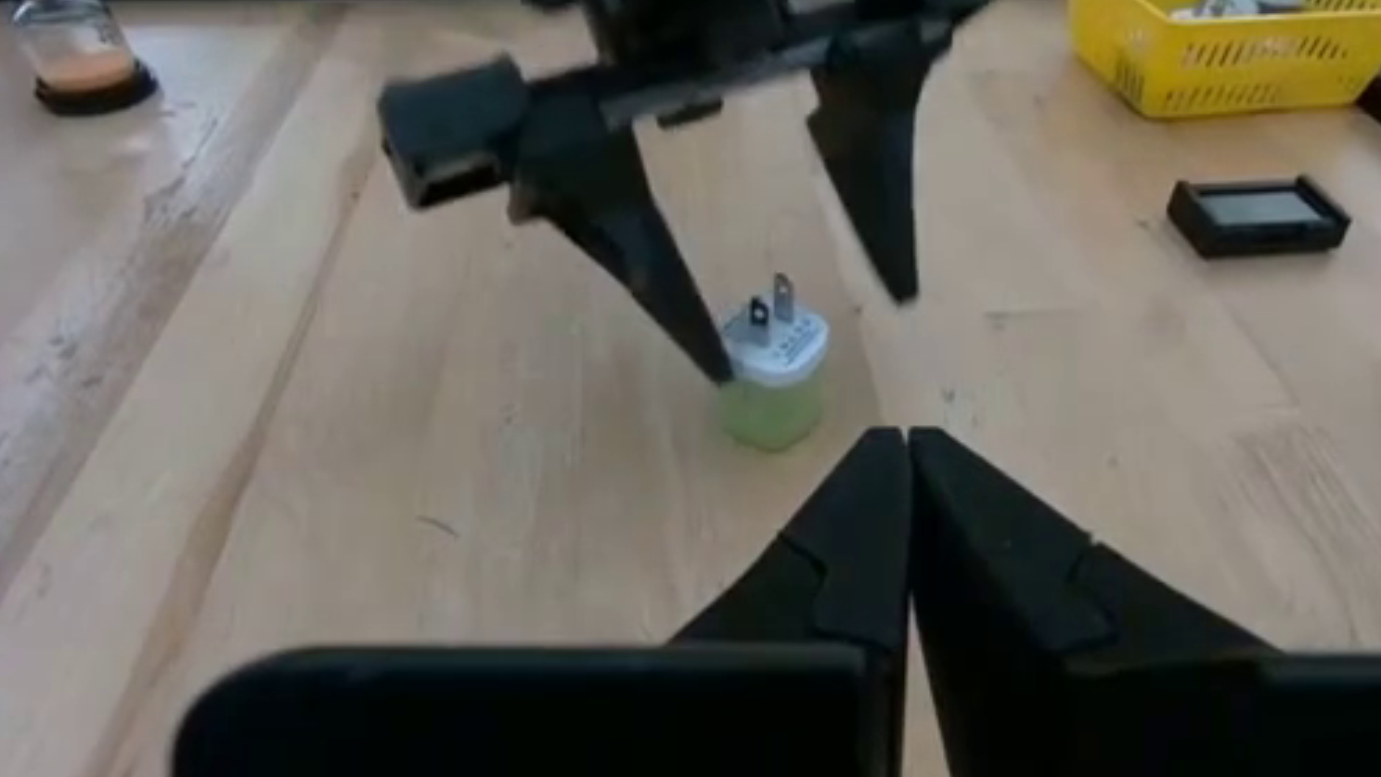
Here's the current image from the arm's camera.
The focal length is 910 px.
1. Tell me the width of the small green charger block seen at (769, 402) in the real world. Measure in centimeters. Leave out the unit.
2.5
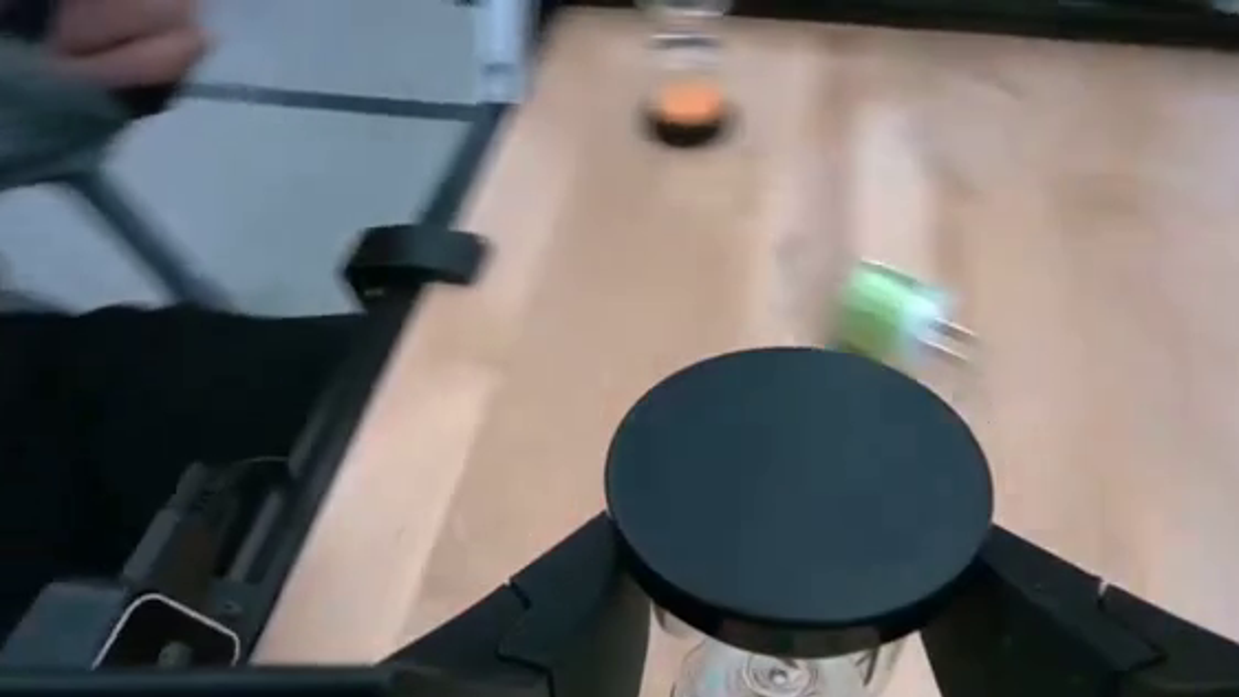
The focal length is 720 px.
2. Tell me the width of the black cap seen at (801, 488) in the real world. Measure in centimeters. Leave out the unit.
4.4
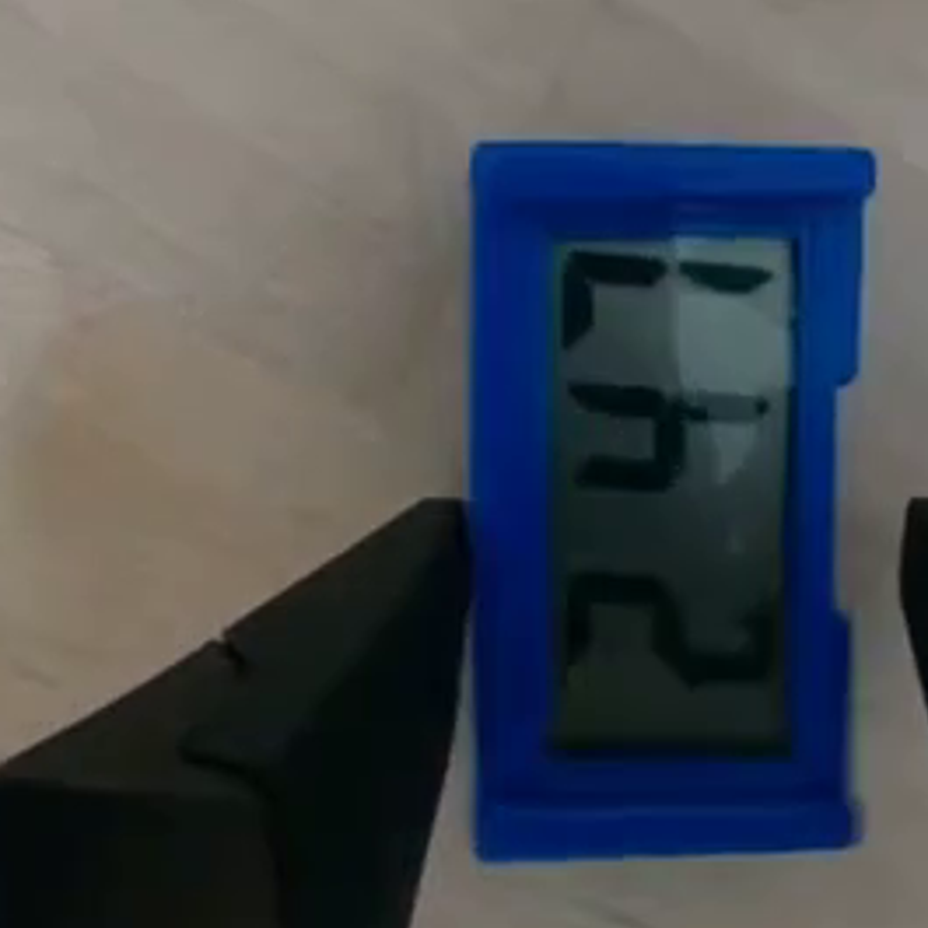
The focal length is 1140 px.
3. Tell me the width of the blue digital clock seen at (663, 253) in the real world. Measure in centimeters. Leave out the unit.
3.2
